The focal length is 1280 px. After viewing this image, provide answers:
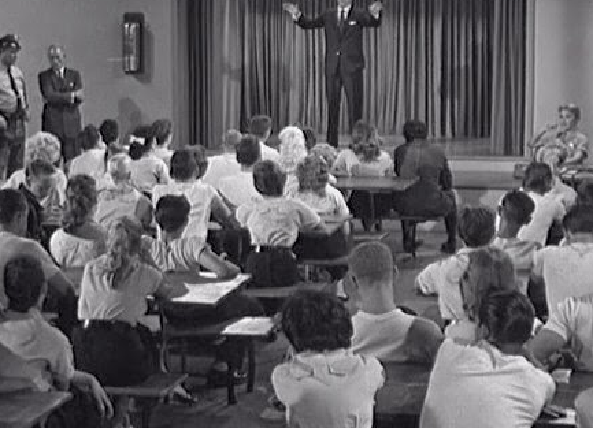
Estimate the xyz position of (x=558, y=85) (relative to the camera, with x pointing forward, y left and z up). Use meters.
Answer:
(13.07, -2.69, 1.33)

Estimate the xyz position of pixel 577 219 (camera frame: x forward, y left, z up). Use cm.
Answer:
(533, -118, -2)

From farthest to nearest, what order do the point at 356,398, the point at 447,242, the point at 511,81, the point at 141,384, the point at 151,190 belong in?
the point at 511,81 → the point at 447,242 → the point at 151,190 → the point at 141,384 → the point at 356,398

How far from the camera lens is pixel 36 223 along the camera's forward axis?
7.51 meters

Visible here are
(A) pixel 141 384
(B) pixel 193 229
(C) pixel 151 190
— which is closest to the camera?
(A) pixel 141 384

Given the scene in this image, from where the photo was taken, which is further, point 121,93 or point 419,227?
point 121,93

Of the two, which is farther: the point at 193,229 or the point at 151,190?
the point at 151,190

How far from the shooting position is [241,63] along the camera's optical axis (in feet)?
50.1

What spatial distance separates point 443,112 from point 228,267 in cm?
940

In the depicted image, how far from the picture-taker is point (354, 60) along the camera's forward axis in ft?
43.8

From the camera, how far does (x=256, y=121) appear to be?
10066 millimetres

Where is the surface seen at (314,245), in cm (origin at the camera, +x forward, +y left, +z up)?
(760, -11, -19)

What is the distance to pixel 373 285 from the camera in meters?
4.48

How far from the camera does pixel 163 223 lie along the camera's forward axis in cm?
621

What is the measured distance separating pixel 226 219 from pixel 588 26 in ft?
22.0

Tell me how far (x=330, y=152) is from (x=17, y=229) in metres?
4.47

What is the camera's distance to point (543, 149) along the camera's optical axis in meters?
10.8

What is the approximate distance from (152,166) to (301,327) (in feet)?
17.4

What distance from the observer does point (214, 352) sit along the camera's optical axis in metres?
6.79

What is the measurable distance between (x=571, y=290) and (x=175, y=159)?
2.94 metres

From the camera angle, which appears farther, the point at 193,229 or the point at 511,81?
the point at 511,81

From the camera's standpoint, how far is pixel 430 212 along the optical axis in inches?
391

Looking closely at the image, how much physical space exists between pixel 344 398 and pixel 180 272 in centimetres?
245
